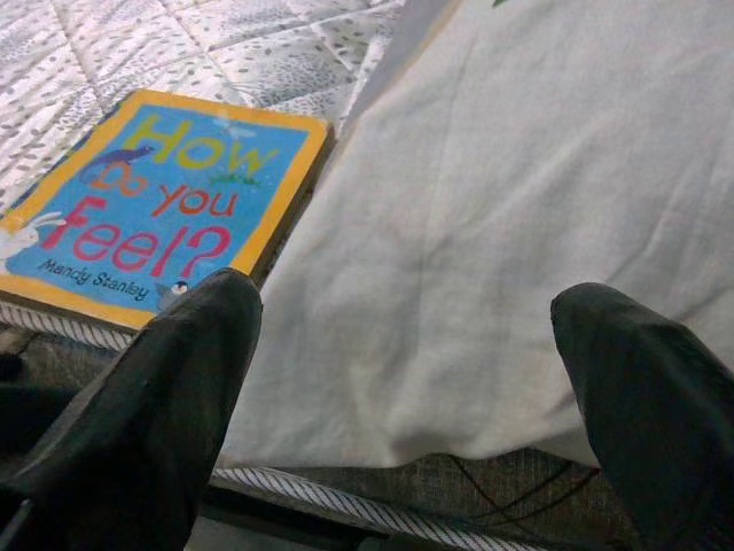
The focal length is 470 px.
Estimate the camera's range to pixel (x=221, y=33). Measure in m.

It's 0.436 m away.

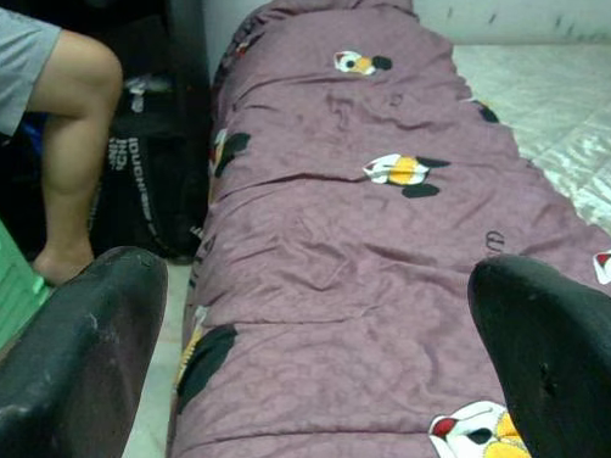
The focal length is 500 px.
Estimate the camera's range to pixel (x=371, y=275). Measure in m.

It's 0.573 m away.

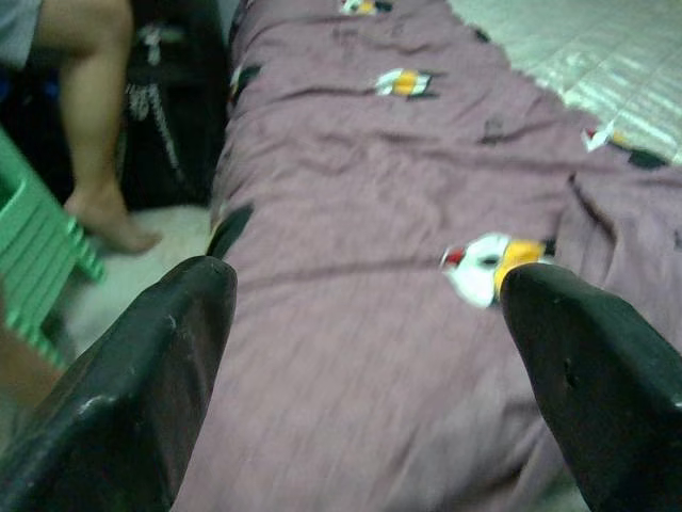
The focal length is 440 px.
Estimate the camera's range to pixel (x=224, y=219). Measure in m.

It's 0.491 m away.

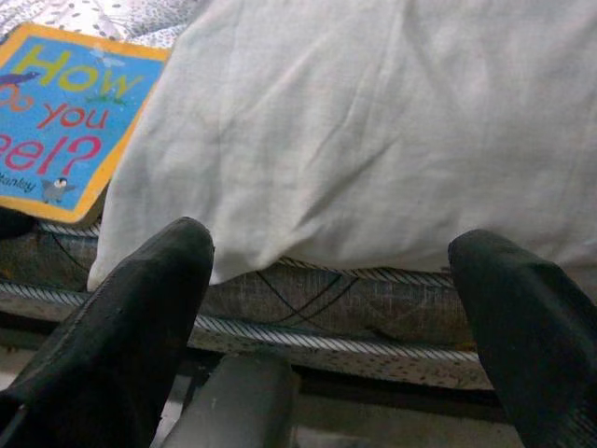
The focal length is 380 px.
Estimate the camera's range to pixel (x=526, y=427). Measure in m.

It's 0.071 m away.

